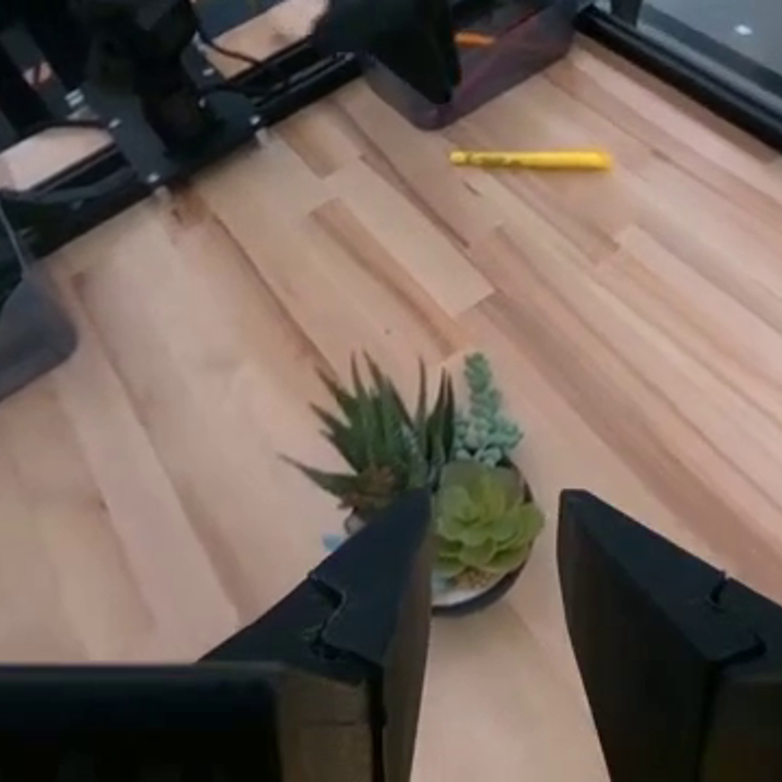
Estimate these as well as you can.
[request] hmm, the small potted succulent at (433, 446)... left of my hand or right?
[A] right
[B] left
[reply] [B] left
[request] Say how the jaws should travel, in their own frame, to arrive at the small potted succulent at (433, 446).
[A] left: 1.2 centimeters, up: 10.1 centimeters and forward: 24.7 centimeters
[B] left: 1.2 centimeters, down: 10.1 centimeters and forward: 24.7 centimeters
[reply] [B] left: 1.2 centimeters, down: 10.1 centimeters and forward: 24.7 centimeters
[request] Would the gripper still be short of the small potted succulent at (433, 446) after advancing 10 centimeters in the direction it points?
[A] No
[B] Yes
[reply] [B] Yes
